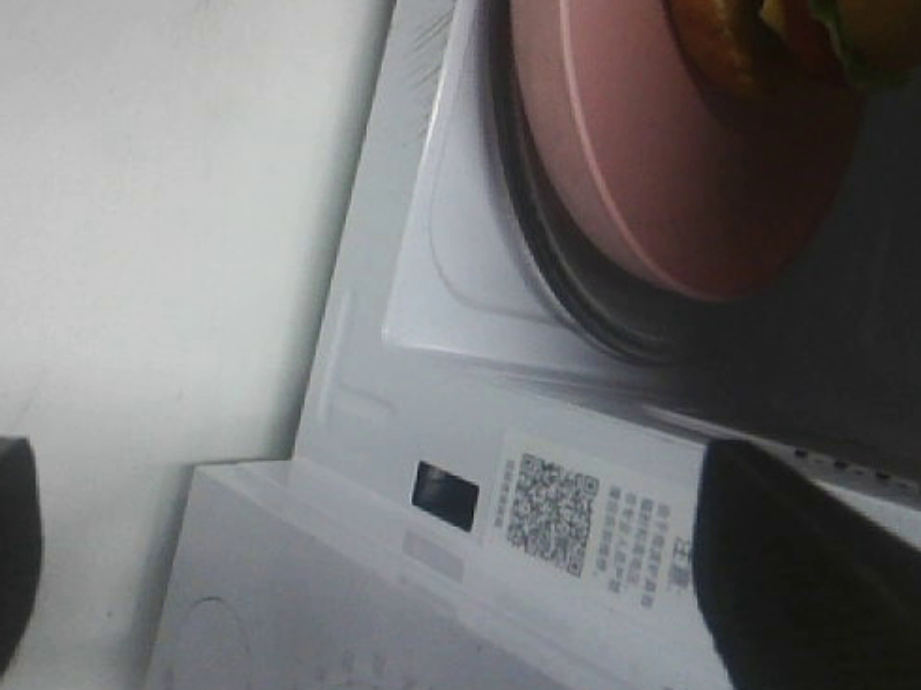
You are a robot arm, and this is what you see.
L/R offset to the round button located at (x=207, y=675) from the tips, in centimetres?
Left by 4.3 centimetres.
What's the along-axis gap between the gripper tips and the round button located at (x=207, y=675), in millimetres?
100 millimetres.
